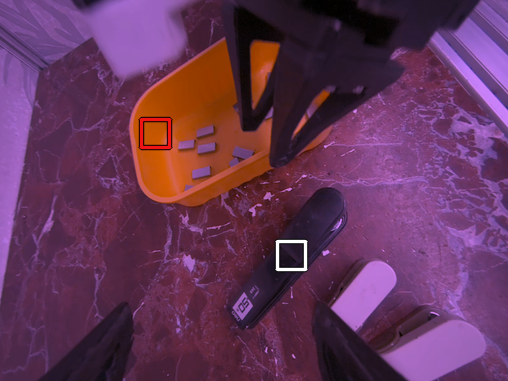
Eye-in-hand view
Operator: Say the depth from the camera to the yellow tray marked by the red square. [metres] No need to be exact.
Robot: 0.32m
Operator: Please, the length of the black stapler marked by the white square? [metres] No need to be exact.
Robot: 0.14m
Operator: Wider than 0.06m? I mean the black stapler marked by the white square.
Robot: No
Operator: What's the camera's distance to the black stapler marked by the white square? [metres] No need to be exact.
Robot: 0.18m
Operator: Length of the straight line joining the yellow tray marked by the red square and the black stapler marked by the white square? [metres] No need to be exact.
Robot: 0.24m
